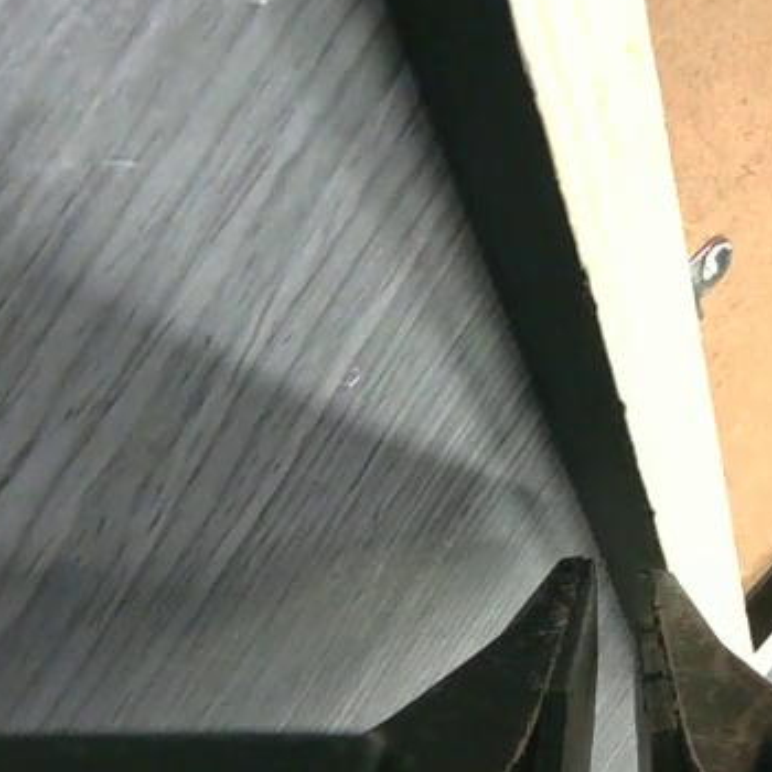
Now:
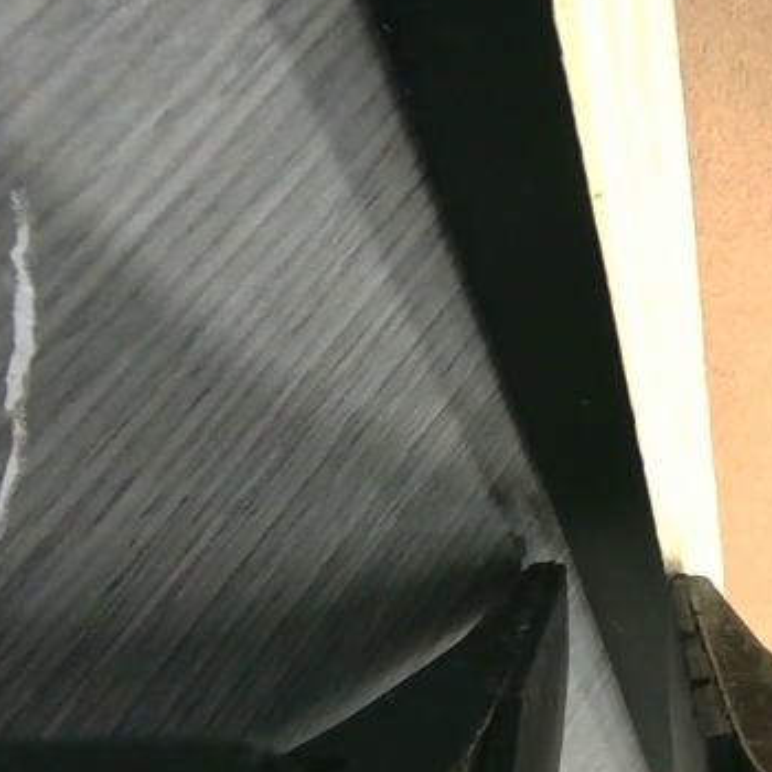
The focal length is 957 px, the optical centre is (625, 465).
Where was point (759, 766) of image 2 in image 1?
on the gripper
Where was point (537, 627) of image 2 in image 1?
on the gripper
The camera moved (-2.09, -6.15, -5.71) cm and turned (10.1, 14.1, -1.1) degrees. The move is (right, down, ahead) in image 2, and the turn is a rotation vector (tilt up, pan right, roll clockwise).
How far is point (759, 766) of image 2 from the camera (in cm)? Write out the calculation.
Same point in image 1: it moves with the camera, so can't triangulate
Estimated depth ≈ 7.0 cm
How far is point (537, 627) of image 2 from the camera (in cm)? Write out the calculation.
Same point in image 1: it moves with the camera, so can't triangulate
Estimated depth ≈ 11.2 cm
